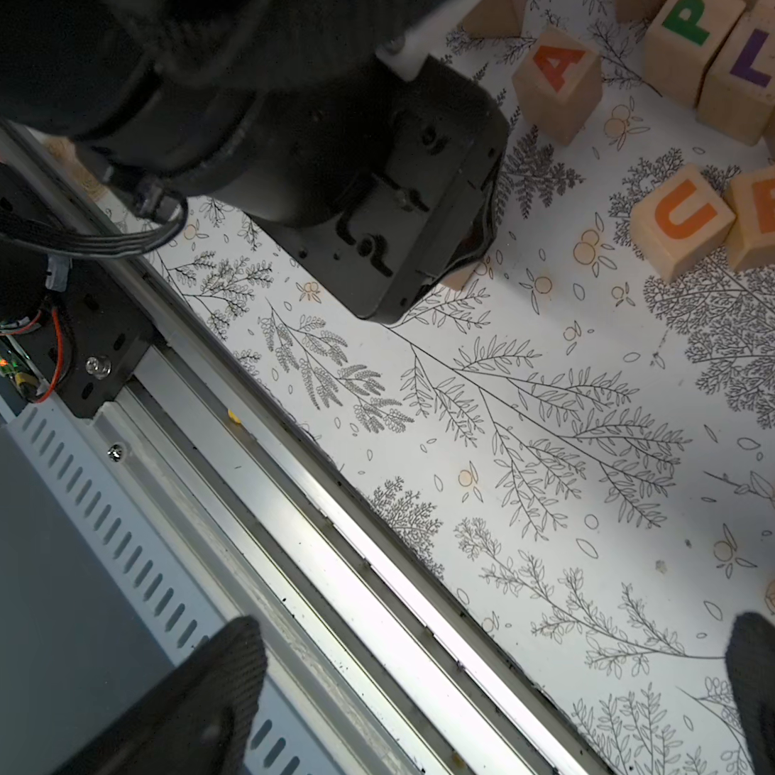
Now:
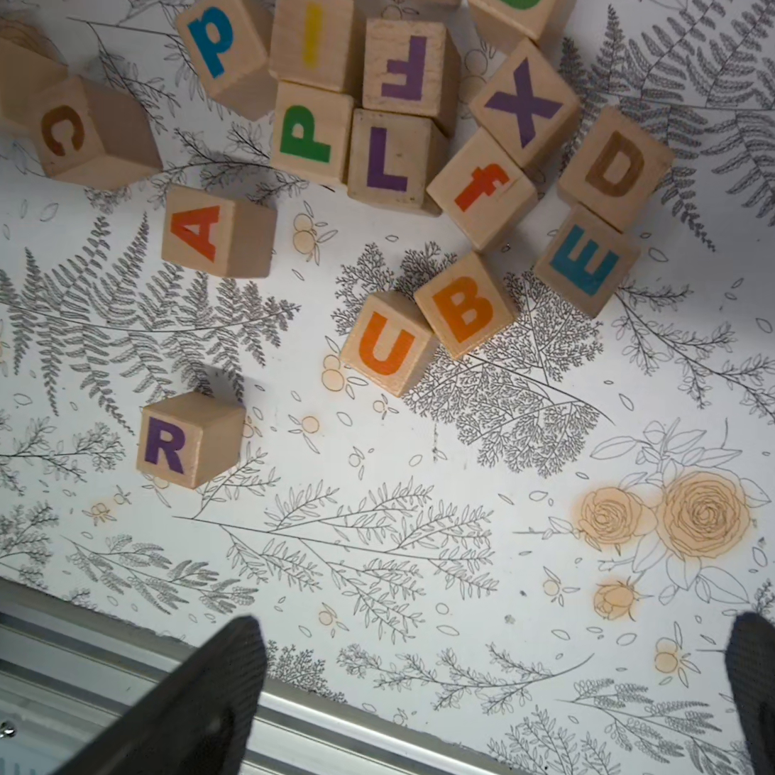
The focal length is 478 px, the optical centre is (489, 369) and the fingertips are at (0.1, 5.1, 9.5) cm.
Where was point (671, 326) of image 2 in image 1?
out of view
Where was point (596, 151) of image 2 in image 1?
out of view
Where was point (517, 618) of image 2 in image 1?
[670, 569]
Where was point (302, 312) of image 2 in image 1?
[584, 185]
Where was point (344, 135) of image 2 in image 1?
[726, 28]
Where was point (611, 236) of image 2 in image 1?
out of view
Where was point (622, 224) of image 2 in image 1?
out of view
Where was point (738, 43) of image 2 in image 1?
out of view
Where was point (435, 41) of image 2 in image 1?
out of view
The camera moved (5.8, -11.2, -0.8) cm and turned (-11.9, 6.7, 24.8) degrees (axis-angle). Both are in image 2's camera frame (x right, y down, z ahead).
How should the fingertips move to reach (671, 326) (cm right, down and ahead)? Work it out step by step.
Same point in image 1: out of view, so can't triangulate
Depth ≈ 20.2 cm
Right of the camera = (x - centre x) * depth / focal length = (671 - 489) * 20.2 / 478 = 7.7 cm
Down from the camera = (y - centre y) * depth / focal length = (326 - 369) * 20.2 / 478 = -1.8 cm
From the fingertips = (right, down, depth) - fingertips = (7.7, -1.8, 20.2) - (0.1, 5.1, 9.5) = (7.6, -6.9, 10.7) cm
Is that point where the fingertips would close? no
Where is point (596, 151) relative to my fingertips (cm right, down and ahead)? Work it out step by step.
Same point in image 1: out of view, so can't triangulate
Depth ≈ 16.7 cm
Right of the camera ≈ 3.7 cm
Down from the camera ≈ -7.1 cm
From the fingertips = (right, down, depth) - fingertips = (3.7, -7.1, 16.7) - (0.1, 5.1, 9.5) = (3.6, -12.2, 7.2) cm
Is that point where the fingertips would close? no
